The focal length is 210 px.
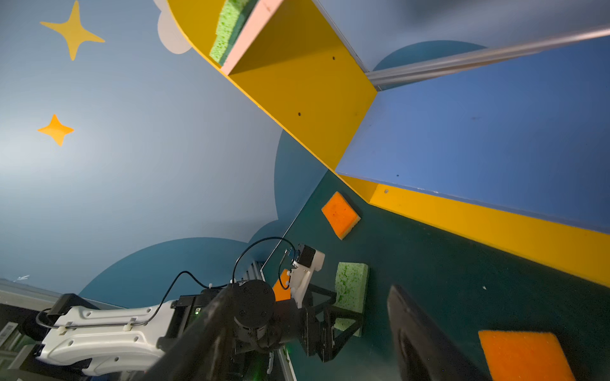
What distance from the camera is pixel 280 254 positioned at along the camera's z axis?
69.3 centimetres

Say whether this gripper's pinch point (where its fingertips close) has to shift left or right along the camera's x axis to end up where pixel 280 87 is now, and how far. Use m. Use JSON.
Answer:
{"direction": "left", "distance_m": 0.045}

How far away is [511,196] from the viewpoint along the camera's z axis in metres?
0.21

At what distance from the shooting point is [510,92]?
0.26m

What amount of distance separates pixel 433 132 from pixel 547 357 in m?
0.26

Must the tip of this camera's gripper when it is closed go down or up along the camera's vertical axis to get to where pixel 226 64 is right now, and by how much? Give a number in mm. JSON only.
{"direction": "up", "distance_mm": 190}

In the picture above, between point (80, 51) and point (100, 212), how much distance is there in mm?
367

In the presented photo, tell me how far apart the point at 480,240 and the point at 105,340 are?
0.55m

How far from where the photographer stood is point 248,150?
2.233ft

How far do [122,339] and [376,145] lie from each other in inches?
18.62

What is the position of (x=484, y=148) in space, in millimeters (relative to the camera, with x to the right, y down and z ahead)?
(208, -27, 250)

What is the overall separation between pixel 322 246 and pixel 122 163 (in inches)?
22.24

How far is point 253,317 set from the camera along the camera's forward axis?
26.5 cm

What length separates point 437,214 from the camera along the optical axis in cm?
38.4

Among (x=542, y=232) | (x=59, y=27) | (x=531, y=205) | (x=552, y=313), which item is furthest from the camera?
(x=59, y=27)

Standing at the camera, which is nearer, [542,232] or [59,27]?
[542,232]

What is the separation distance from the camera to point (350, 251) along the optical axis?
0.49m

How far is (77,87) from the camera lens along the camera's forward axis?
491mm

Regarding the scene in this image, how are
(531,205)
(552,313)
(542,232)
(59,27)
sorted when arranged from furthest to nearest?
(59,27), (542,232), (552,313), (531,205)

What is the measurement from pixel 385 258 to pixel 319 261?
0.485ft

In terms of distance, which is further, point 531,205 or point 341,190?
point 341,190

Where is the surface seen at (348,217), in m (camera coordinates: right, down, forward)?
(0.103, 0.099, 0.525)

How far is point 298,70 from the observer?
0.38 meters

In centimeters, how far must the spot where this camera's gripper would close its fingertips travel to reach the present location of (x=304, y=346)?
29.9

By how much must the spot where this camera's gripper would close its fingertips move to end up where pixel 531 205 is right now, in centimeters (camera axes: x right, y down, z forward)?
(20.5, -2.3, 10.0)

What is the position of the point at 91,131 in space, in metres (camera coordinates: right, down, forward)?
(-0.524, -0.096, 0.521)
